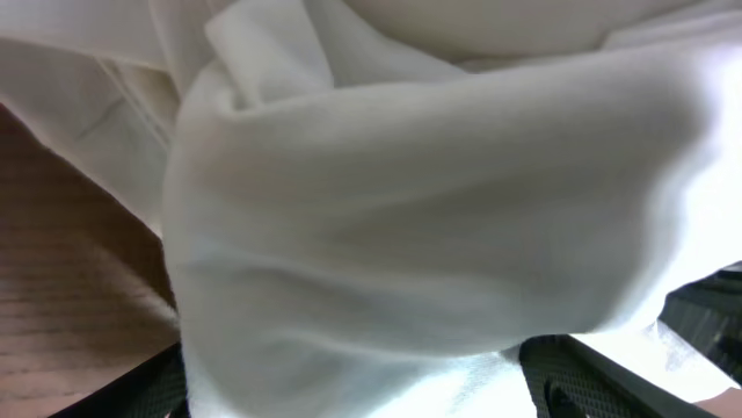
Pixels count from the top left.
Prompt: State the distance between the gripper fingertips and the white garment near (426, 213). Tell me briefly.
Response: From the fingertips, the distance to the white garment near (426, 213) comes to 0.045 m.

